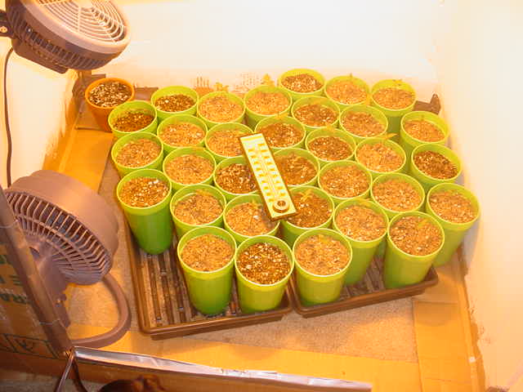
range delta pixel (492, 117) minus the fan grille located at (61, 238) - 28 cm.
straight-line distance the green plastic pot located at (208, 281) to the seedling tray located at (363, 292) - 32 cm.
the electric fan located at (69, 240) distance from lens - 122 cm.
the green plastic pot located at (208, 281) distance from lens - 140 cm.
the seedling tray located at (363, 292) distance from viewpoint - 154 cm.
